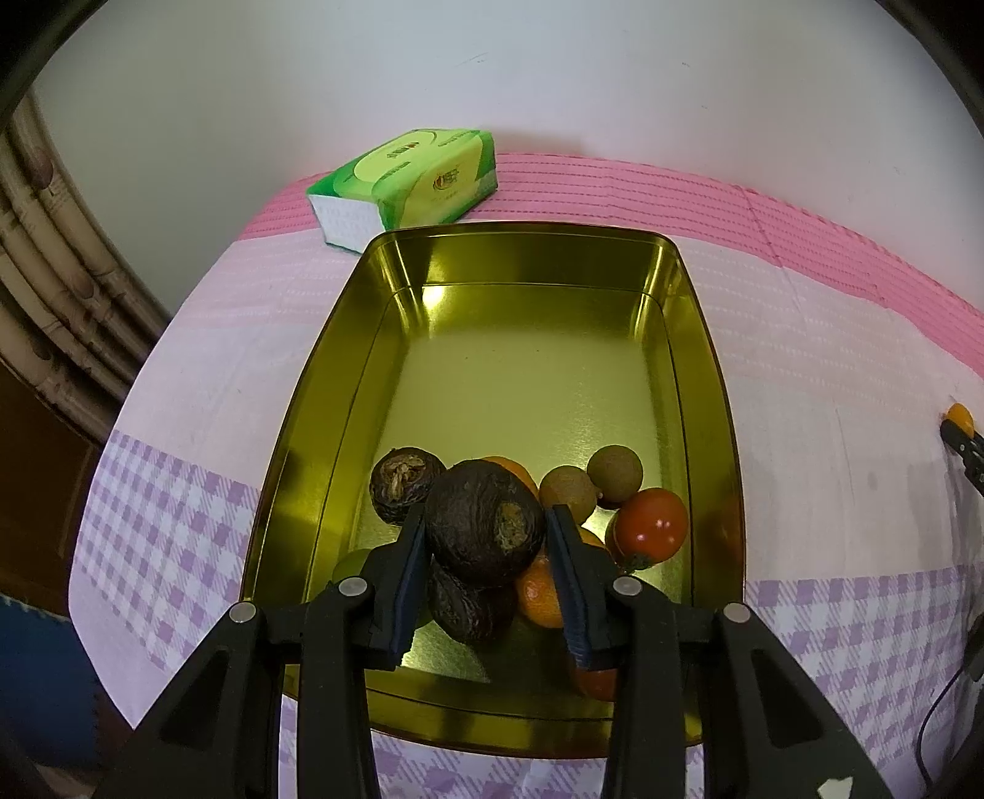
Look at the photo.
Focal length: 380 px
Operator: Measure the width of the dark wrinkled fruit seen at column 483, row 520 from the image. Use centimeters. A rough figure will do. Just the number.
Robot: 4
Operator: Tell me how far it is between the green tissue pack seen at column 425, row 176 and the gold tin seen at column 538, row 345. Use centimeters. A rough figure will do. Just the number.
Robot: 15
